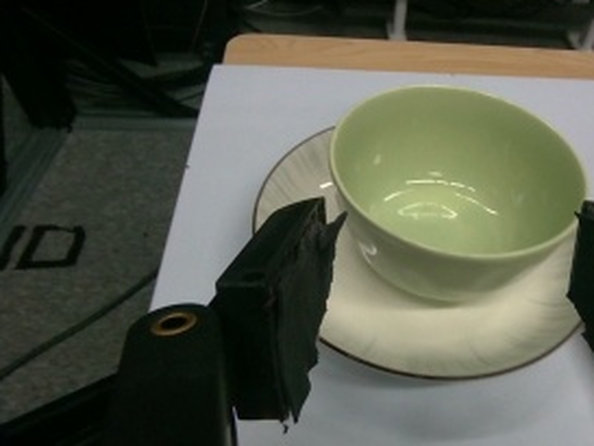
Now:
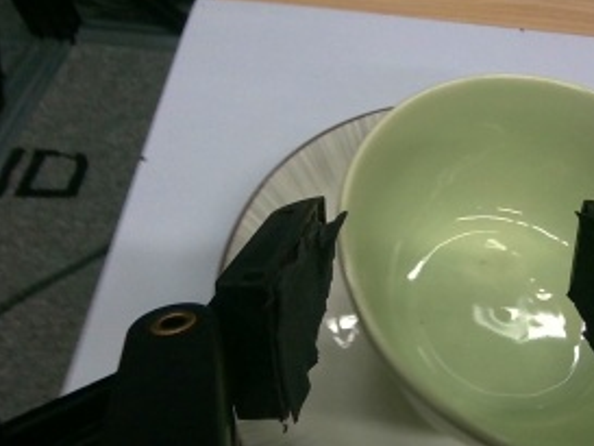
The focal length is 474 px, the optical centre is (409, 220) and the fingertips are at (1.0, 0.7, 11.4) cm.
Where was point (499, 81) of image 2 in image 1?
[425, 89]
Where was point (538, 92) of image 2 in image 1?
[451, 96]
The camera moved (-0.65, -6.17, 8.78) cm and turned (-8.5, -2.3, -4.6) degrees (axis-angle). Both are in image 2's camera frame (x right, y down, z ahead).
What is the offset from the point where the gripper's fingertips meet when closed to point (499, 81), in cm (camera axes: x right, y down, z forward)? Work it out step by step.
Same point in image 1: (425, 89)
Lens distortion: small
With the camera's turn undone = (425, 89) rotated by (8.5, 2.3, 4.6) degrees = (459, 12)
Parallax in y = 12 - 81 = -69 px
Pixels from centre = 12 - 220 = -208 px
Depth = (focal length * move down - pixels from centre * move ahead) / parallax = (474 * (-6.17) - (-208) * 8.78) / (-69) = (-2924.58 - (-1826.24)) / (-69) = -1098.34 / (-69) = 15.9 cm
Right of the camera = (x - centre x) * depth / focal length = (499 - 409) * 15.9 / 474 = 3.0 cm
Down from the camera = (y - centre y) * depth / focal length = (81 - 220) * 15.9 / 474 = -4.7 cm
Offset = (right, down, depth) - fingertips = (3.0, -4.7, 15.9) - (1.0, 0.7, 11.4) = (2.0, -5.4, 4.5) cm
Between the fingers? no
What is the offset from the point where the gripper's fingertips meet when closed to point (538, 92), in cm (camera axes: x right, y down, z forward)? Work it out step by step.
Same point in image 1: (451, 96)
Lens distortion: small
With the camera's turn undone = (451, 96) rotated by (8.5, 2.3, 4.6) degrees = (486, 21)
Parallax in y = 21 - 92 = -71 px
Pixels from centre = 21 - 220 = -199 px
Depth = (focal length * move down - pixels from centre * move ahead) / parallax = (474 * (-6.17) - (-199) * 8.78) / (-71) = (-2924.58 - (-1747.22)) / (-71) = -1177.36 / (-71) = 16.6 cm
Right of the camera = (x - centre x) * depth / focal length = (538 - 409) * 16.6 / 474 = 4.5 cm
Down from the camera = (y - centre y) * depth / focal length = (92 - 220) * 16.6 / 474 = -4.5 cm
Offset = (right, down, depth) - fingertips = (4.5, -4.5, 16.6) - (1.0, 0.7, 11.4) = (3.5, -5.2, 5.2) cm
Between the fingers? no
